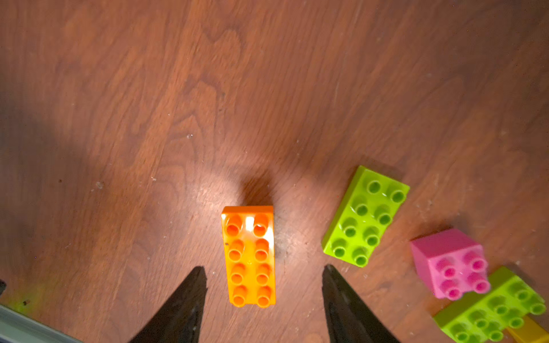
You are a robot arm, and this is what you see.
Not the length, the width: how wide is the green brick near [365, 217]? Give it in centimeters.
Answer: ~3.4 cm
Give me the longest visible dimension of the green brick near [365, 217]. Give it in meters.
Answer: ~0.063 m
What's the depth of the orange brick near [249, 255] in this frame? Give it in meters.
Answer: ~0.120 m
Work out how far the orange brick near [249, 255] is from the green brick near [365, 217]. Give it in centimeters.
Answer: ~8.1 cm
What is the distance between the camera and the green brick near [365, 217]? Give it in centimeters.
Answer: ~13.0 cm
